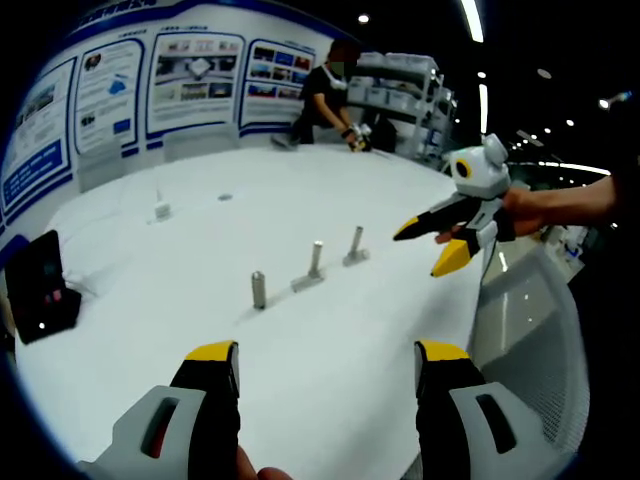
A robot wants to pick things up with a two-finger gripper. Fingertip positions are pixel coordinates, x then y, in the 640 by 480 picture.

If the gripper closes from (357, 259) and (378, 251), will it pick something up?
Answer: No

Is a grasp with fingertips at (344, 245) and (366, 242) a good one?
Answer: Yes

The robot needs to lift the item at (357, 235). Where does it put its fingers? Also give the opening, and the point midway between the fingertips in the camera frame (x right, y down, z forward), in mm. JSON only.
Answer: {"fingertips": [[340, 239], [369, 245]], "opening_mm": 52, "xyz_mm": [55, -5, 366]}

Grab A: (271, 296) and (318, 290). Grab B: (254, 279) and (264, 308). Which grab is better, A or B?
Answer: B

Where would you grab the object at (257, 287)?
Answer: [[235, 296], [282, 288]]

